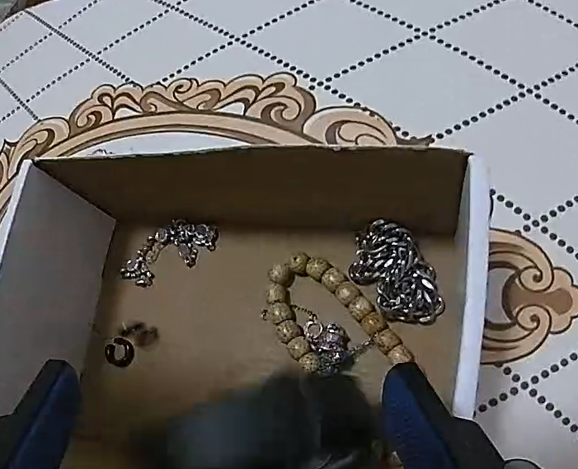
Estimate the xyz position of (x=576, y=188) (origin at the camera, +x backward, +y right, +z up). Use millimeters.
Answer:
(-198, 127, 20)

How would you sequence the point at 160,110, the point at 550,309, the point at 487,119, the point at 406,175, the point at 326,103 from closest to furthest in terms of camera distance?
1. the point at 406,175
2. the point at 550,309
3. the point at 487,119
4. the point at 326,103
5. the point at 160,110

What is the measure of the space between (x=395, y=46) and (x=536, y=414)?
0.185 m

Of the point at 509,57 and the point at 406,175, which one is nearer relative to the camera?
the point at 406,175

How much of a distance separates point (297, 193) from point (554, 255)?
111 mm

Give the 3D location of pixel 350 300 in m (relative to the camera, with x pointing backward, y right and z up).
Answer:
(-0.202, 0.025, -0.026)

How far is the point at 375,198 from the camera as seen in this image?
18.2 centimetres

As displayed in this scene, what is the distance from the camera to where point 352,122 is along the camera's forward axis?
0.238 metres

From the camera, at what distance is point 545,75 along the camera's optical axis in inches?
8.61

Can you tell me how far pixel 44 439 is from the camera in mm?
75

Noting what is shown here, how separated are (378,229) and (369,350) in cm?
4.8

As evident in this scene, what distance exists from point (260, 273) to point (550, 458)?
14.7cm

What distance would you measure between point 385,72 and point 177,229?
0.420 ft

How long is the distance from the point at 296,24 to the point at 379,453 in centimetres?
22.0

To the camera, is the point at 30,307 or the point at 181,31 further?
the point at 181,31

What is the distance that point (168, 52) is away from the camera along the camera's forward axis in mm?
287

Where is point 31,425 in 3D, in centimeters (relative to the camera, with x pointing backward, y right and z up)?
(-7.4, -4.3, -3.3)

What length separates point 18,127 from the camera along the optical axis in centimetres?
30.6

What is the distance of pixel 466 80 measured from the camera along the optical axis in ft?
0.751

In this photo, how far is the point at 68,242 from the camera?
0.713 feet

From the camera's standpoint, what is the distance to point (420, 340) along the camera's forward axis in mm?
194

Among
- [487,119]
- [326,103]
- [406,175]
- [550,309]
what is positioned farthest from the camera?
[326,103]

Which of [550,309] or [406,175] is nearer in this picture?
[406,175]
